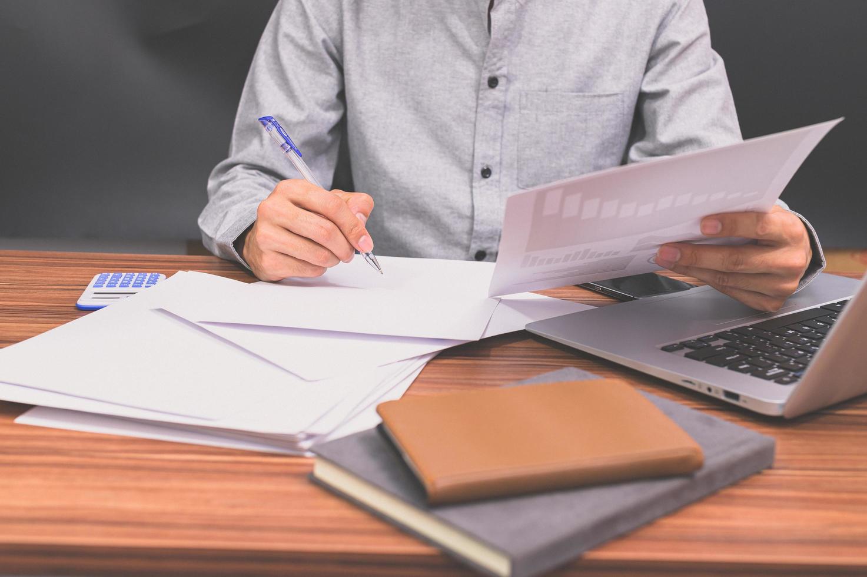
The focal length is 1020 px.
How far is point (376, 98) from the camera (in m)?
1.300
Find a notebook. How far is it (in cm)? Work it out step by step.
Position in the image: (535, 438)
Opposite edges: (392, 441), (691, 438)
Size in the image = √((691 − 392)² + (441 − 438)²) = 299 px
Real size ≈ 17.6 cm
Depth = focal length × real size ÷ size in the image = 1020 × 17.6 ÷ 299 = 60.0 cm
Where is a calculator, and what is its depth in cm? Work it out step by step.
Position in the image: (115, 288)
Opposite edges: (75, 303), (164, 274)
Size in the image = √((164 − 75)² + (303 − 274)²) = 94 px
Real size ≈ 8.6 cm
Depth = focal length × real size ÷ size in the image = 1020 × 8.6 ÷ 94 = 93.3 cm
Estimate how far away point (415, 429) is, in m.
0.604
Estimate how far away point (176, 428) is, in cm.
68.5
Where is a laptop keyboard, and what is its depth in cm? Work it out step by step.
Position in the image: (766, 345)
Opposite edges: (665, 351), (830, 330)
Size in the image = √((830 − 665)² + (351 − 330)²) = 166 px
Real size ≈ 12.8 cm
Depth = focal length × real size ÷ size in the image = 1020 × 12.8 ÷ 166 = 78.7 cm
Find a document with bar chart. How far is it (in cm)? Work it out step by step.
Position in the image: (639, 209)
Opposite edges: (496, 267), (839, 120)
Size in the image = √((839 − 496)² + (267 − 120)²) = 373 px
Real size ≈ 28.7 cm
Depth = focal length × real size ÷ size in the image = 1020 × 28.7 ÷ 373 = 78.5 cm
